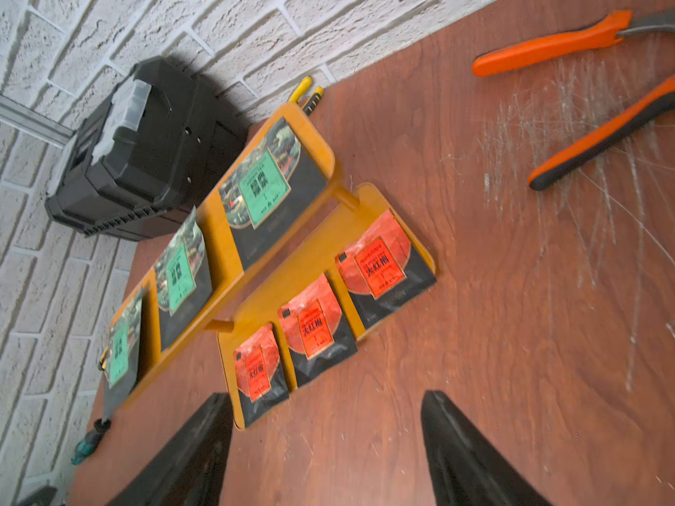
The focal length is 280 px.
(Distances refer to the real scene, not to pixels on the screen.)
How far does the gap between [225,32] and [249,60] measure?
4.7cm

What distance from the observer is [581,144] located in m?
0.216

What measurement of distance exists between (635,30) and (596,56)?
0.024m

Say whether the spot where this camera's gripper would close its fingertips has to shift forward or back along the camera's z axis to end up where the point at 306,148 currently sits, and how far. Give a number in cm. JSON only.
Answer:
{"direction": "forward", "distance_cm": 10.2}

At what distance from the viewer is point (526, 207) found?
24.3cm

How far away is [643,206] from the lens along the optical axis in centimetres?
20.4

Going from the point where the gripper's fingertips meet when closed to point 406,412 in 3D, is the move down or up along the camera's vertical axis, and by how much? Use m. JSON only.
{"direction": "down", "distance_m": 0.082}

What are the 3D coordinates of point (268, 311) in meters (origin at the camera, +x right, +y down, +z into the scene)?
(-0.091, 0.070, 0.365)

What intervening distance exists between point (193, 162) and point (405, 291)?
0.361 metres

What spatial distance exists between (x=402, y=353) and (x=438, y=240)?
0.105 metres

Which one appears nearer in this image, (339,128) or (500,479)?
(500,479)

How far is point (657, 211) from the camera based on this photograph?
7.88 inches

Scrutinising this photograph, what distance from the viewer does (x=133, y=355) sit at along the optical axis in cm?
23.5

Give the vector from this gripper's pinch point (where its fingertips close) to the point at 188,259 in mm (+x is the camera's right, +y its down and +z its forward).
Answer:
(-120, -44, 134)

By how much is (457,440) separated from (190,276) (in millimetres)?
213

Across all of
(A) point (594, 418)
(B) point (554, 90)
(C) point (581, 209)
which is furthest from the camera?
(B) point (554, 90)

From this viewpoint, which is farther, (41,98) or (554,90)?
(41,98)

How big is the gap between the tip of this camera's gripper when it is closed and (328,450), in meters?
0.231

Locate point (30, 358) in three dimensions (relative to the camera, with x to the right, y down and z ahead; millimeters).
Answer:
(-650, 208, 579)

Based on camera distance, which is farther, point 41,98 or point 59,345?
point 59,345

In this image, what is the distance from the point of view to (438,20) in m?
0.359

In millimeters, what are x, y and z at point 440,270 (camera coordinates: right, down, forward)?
(95, 15, 268)

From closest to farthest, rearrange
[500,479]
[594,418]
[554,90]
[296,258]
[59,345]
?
[500,479] < [594,418] < [554,90] < [296,258] < [59,345]

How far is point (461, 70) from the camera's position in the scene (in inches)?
12.24

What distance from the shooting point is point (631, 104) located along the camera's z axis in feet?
0.726

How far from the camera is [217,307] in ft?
0.700

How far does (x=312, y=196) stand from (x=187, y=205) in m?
0.328
